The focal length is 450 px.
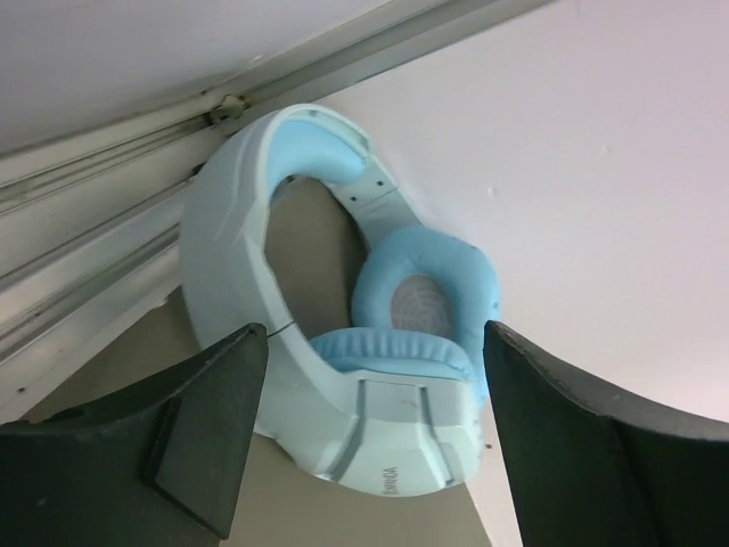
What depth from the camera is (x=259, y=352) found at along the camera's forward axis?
13.7cm

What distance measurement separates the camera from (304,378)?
0.150 meters

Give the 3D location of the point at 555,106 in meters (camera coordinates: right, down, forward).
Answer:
(0.106, -0.096, 0.253)

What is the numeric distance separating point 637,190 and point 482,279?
0.108 metres

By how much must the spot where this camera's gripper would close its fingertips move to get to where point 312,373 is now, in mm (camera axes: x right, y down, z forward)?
(-21, 14, 2)

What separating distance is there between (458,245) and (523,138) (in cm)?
7.6

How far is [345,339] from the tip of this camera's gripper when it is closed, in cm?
3.2

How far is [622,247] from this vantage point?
0.929ft

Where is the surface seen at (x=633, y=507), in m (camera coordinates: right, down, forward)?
(0.037, 0.033, 0.062)

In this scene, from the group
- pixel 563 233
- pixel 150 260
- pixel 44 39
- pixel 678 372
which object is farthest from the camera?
pixel 678 372

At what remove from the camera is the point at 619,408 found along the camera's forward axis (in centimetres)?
7.6

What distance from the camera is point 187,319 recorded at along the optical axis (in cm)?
17.9

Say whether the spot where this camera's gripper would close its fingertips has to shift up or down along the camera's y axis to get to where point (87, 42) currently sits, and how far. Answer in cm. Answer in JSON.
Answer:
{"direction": "up", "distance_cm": 7.7}

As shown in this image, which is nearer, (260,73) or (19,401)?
(19,401)

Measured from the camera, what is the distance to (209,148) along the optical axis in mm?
260

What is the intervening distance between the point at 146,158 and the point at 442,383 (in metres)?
0.178

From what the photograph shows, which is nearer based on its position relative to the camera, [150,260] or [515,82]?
[150,260]

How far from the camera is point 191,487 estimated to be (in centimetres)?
9.0

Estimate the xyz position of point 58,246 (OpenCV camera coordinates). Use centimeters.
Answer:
(-12.2, -1.1, 17.2)

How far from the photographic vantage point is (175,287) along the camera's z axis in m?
0.178

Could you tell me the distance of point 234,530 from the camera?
18.1 cm

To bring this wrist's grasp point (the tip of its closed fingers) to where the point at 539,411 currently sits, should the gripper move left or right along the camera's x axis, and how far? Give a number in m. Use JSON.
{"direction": "right", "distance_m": 0.036}

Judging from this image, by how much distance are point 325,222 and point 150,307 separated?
14.0 centimetres

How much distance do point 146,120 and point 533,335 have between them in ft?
0.950

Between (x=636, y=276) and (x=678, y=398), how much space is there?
0.112 m

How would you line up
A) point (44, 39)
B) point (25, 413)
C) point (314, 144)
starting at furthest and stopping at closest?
point (314, 144)
point (25, 413)
point (44, 39)

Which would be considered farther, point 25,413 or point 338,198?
point 338,198
